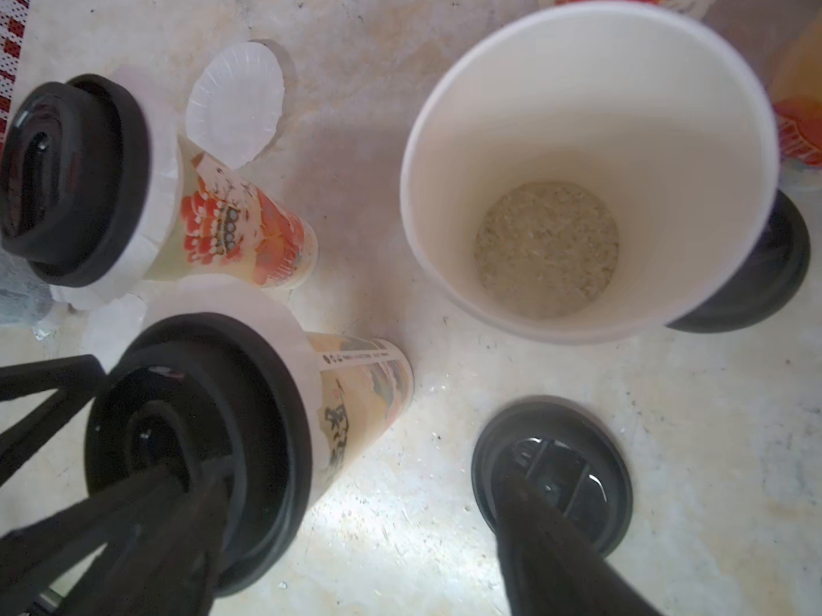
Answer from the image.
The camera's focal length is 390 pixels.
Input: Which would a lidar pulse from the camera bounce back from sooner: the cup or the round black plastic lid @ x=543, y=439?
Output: The cup
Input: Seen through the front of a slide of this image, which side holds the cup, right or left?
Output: Right
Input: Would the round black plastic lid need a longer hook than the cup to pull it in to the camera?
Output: Yes
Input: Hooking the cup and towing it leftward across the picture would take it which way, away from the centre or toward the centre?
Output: Toward the centre
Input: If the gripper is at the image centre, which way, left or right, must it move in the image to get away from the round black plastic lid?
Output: Left
